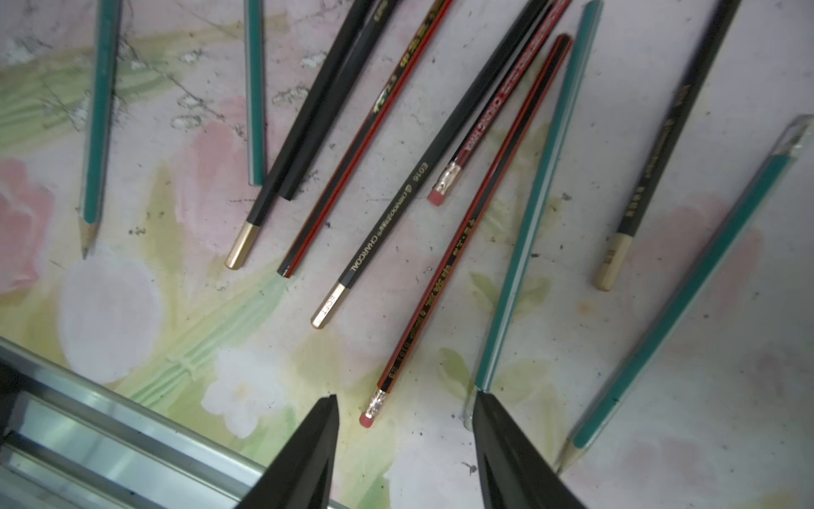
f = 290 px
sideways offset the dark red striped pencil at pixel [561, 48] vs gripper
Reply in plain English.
I'd say 0.070 m right.

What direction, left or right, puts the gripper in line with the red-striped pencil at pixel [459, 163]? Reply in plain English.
Right, I think.

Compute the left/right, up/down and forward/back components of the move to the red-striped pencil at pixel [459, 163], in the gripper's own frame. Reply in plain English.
It's 0.025 m right, 0.062 m up and 0.072 m forward.

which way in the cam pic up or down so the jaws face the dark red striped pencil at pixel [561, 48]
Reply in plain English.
Move up in the image.

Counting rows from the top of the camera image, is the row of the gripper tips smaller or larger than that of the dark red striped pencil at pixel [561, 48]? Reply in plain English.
The row number is larger for the gripper tips.

